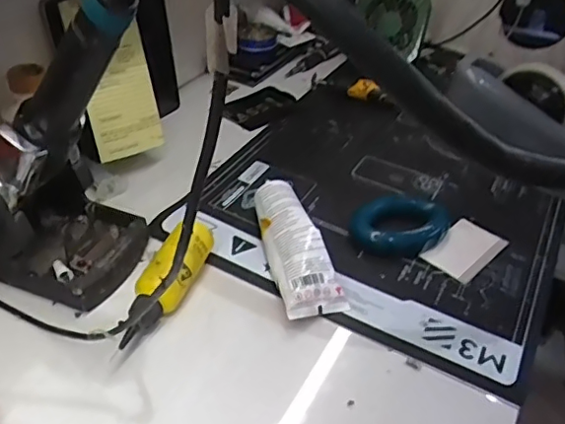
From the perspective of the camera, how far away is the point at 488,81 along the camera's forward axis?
25.60 inches

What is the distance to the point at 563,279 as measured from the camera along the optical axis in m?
1.277

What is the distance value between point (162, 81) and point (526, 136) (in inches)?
17.39

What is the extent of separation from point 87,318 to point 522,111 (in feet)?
1.683

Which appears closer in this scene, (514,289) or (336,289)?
(336,289)

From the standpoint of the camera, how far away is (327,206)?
63.5 cm

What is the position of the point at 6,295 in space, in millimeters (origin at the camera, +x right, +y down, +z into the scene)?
(-218, 66, 446)

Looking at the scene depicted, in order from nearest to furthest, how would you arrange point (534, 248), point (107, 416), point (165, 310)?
1. point (107, 416)
2. point (165, 310)
3. point (534, 248)

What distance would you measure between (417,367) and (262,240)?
17.2 cm

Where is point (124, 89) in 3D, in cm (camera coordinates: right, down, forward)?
(-15.5, -12.0, 55.3)

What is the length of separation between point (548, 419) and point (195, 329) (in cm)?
106.8

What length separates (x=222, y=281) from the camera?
0.478 meters

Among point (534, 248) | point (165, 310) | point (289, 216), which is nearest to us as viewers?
point (165, 310)

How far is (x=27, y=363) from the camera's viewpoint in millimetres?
399

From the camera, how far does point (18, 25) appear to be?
504 mm

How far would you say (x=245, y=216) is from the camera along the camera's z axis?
542 millimetres

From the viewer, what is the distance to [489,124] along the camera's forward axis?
0.693 metres

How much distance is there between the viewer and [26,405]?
14.73 inches

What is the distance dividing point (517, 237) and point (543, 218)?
57 mm

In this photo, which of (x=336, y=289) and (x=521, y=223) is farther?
(x=521, y=223)

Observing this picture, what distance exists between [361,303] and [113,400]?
0.206 meters

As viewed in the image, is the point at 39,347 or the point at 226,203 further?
the point at 226,203

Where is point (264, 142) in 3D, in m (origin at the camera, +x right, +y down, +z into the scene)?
(-0.020, -0.080, 0.648)
